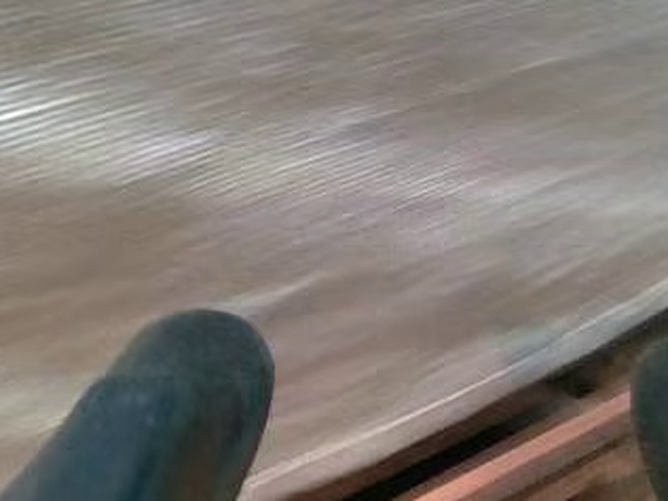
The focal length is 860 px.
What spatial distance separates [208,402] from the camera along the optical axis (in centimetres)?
8.0

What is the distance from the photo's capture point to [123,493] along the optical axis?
0.064 meters

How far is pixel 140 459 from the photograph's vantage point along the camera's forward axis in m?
0.067

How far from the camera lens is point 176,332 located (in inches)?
3.65
